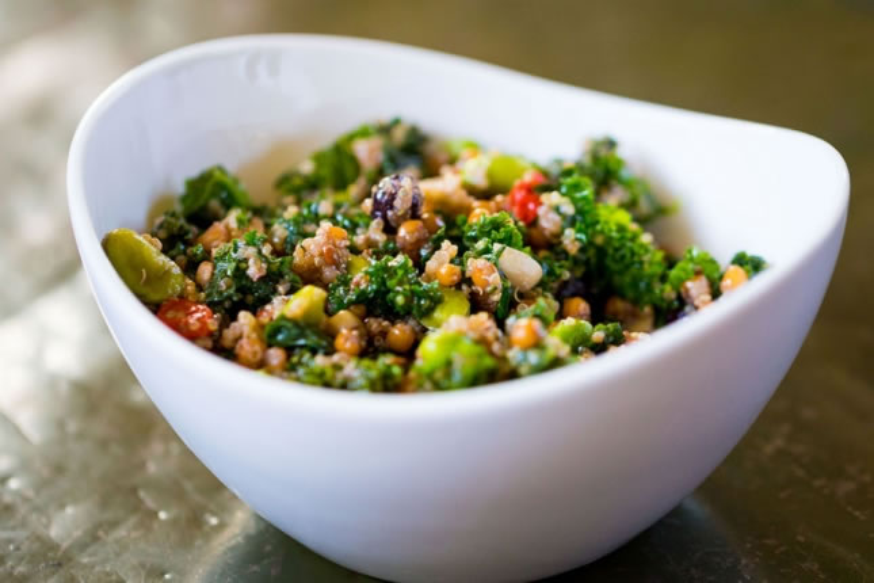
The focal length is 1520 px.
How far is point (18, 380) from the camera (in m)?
0.344
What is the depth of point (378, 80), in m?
0.354
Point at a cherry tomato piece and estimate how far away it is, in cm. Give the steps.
Pixel: (187, 317)
Endpoints: (160, 308), (214, 327)
Apparent size = √((214 - 160)² + (327 - 308)²) = 57 px
Actual size ≈ 1.0 cm
Depth = focal length × actual size / apparent size = 1520 × 1.0 / 57 = 26.7 cm
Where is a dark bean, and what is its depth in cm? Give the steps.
Pixel: (396, 199)
Endpoints: (382, 221), (411, 176)
Apparent size = √((411 - 382)² + (221 - 176)²) = 54 px
Actual size ≈ 1.0 cm
Depth = focal length × actual size / apparent size = 1520 × 1.0 / 54 = 28.1 cm
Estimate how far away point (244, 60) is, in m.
0.345
